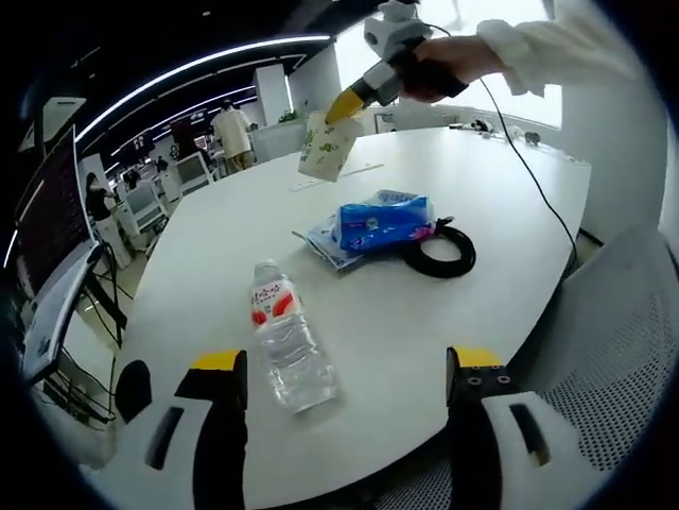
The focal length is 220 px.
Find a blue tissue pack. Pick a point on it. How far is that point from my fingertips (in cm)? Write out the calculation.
Where the fingertips would meet: at (342, 338), depth ≈ 12.4 cm
Blue tissue pack: at (366, 227), depth ≈ 31.9 cm
Ahead = object depth - fingertip depth = 31.9 - 12.4 = 19.5 cm
Right of the fingertips ≈ 3.1 cm
Down from the fingertips ≈ -8.5 cm
Total distance = √(ahead² + right² + down²) = √(19.5² + 3.1² + (-8.5)²) = 21.5 cm
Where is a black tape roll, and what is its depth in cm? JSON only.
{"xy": [411, 252], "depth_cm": 28.5}
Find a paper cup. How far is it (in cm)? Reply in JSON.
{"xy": [329, 143], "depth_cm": 24.3}
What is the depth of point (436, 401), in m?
0.14
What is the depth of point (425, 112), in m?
2.50
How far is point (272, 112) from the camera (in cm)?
465.3
